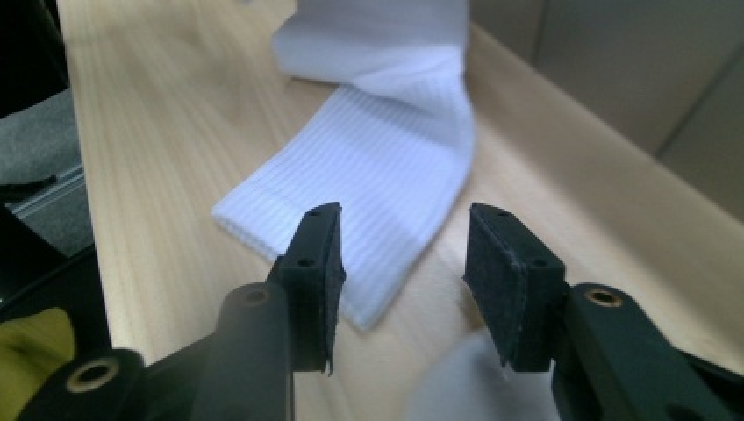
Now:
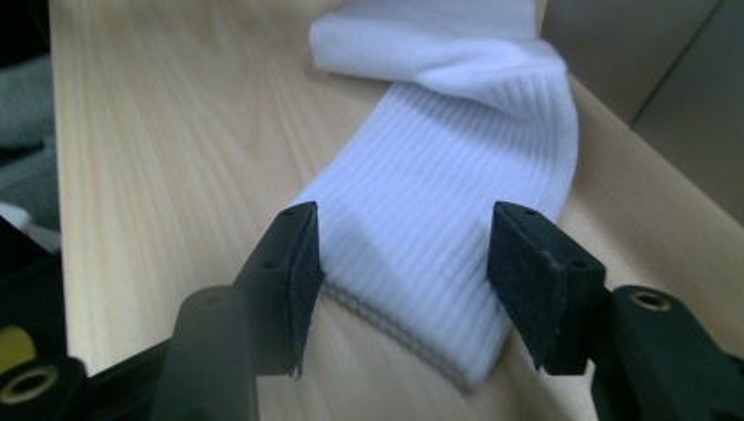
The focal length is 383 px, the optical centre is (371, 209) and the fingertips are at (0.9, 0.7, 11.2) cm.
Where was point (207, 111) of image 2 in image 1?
[199, 98]
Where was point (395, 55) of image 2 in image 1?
[337, 62]
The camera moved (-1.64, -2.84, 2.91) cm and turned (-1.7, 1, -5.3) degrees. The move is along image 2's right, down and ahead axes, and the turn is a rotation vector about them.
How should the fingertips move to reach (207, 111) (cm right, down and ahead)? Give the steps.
Match in image 1: (199, 98)
Lens distortion: small
Without the rotation = (199, 98) rotated by (1.7, -1, 5.3) degrees = (201, 69)
Shift in y = 69 - 111 = -42 px
Pixels from centre = 69 - 209 = -140 px
Depth = (focal length × move down - pixels from centre × move ahead) / shift = (383 × (-2.84) - (-140) × 2.91) / (-42) = (-1087.72 - (-407.4)) / (-42) = -680.32 / (-42) = 16.2 cm
Right of the camera = (x - centre x) × depth / focal length = (207 - 371) × 16.2 / 383 = -6.9 cm
Down from the camera = (y - centre y) × depth / focal length = (111 - 209) × 16.2 / 383 = -4.1 cm
Offset = (right, down, depth) - fingertips = (-6.9, -4.1, 16.2) - (0.9, 0.7, 11.2) = (-7.8, -4.8, 5.0) cm
Between the fingers? no
